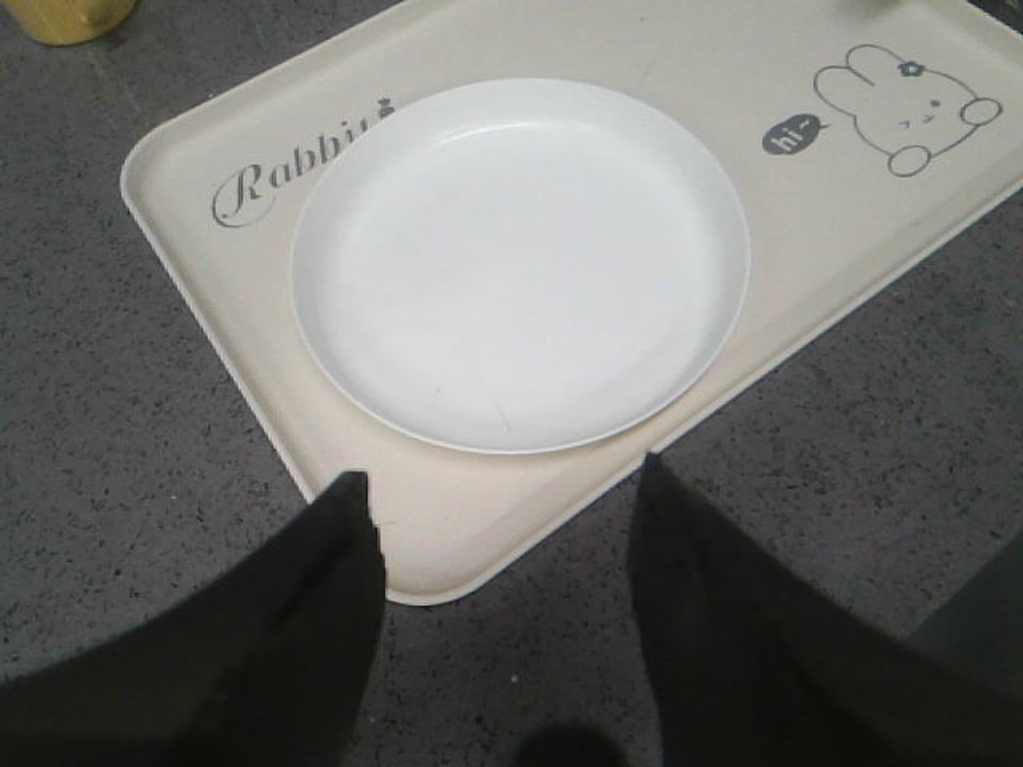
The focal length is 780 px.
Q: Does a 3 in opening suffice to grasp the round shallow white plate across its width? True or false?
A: False.
